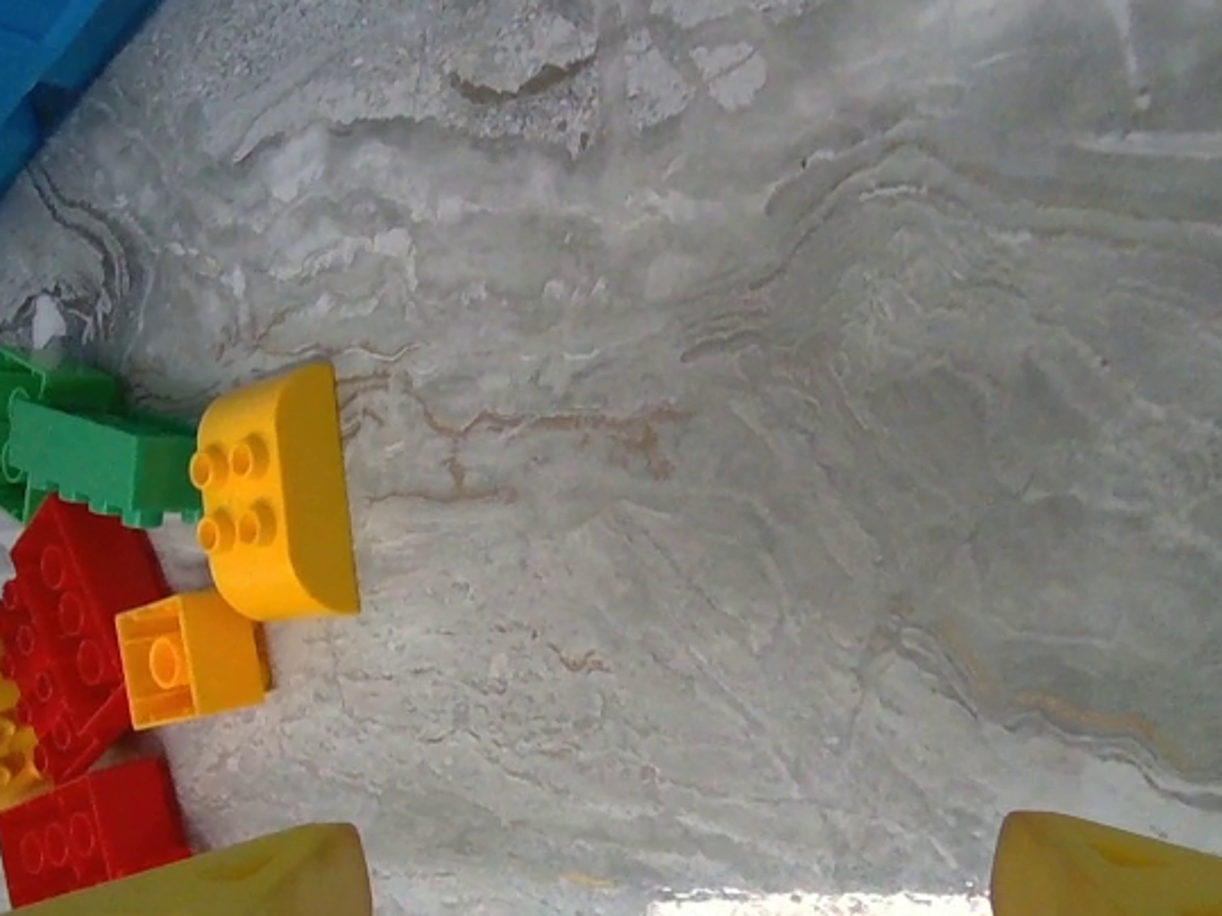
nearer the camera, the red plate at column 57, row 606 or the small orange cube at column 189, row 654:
the small orange cube
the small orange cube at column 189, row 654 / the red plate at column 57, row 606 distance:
0.076 m
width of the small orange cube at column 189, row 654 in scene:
0.038 m
